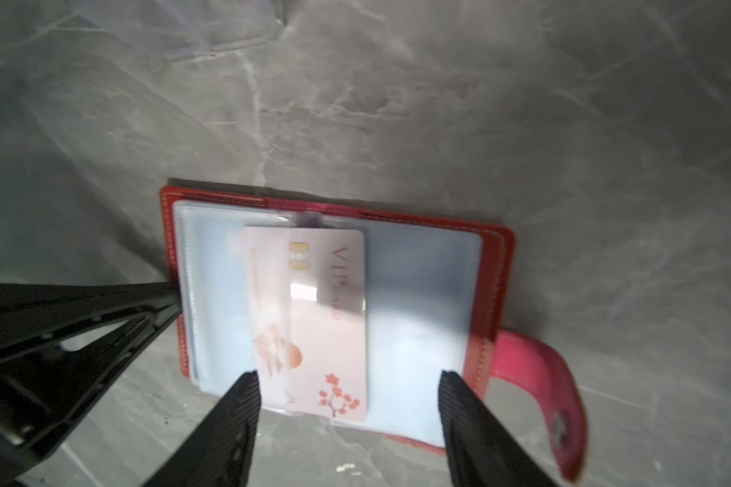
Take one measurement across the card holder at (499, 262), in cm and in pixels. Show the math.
Actual span ≈ 10.5 cm
Edge pixels: (351, 426), (396, 207)
Span in pixels = sqrt((396 - 351)^2 + (426 - 207)^2) = 224 px
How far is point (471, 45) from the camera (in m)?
0.097
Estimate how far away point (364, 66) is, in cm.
10.7
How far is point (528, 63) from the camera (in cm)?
9.4
